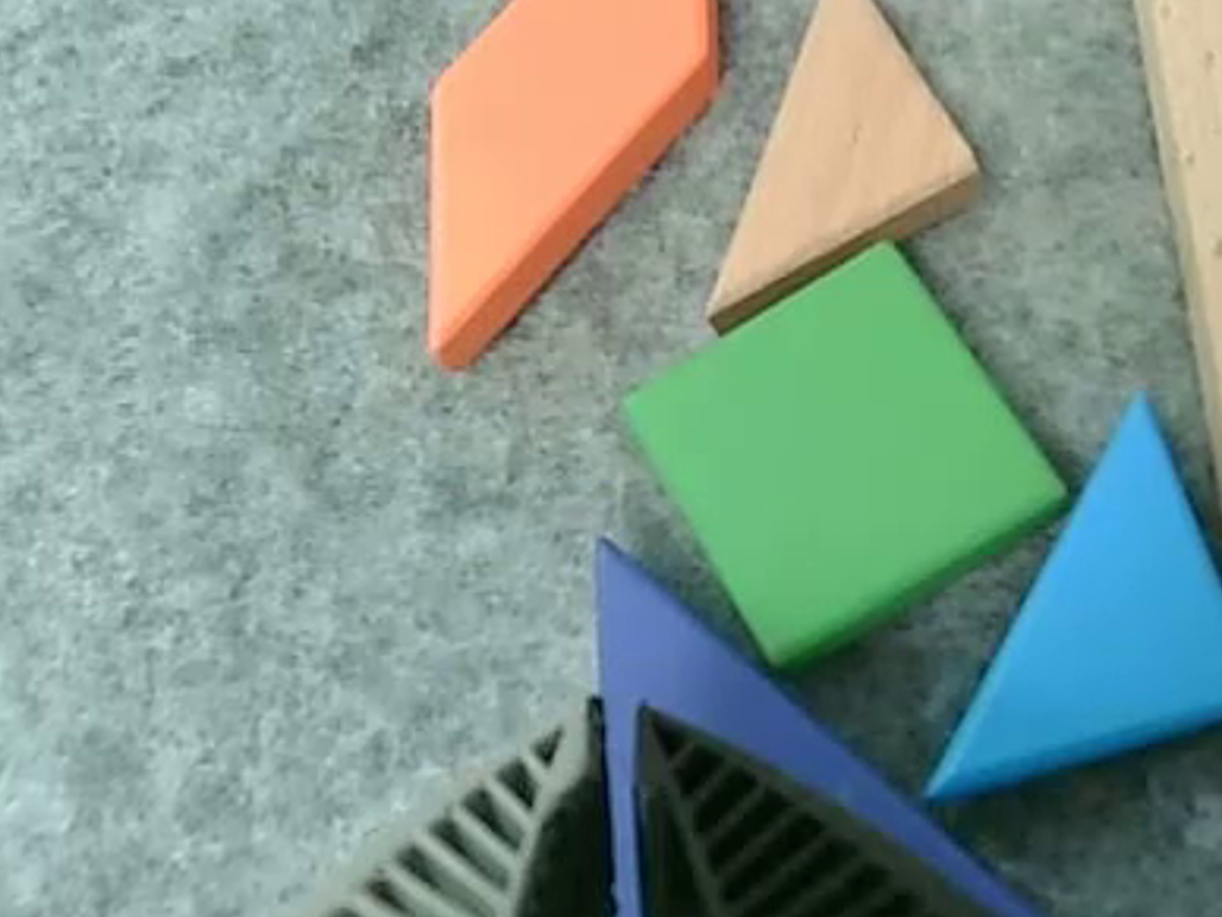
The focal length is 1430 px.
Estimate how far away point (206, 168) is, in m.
0.18
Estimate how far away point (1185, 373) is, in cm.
15.8
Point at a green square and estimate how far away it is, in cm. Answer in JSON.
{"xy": [842, 455], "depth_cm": 14.9}
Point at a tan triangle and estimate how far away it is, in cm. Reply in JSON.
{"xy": [864, 165], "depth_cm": 16.1}
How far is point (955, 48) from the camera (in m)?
0.17
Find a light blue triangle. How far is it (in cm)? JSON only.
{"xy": [1122, 660], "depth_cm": 13.6}
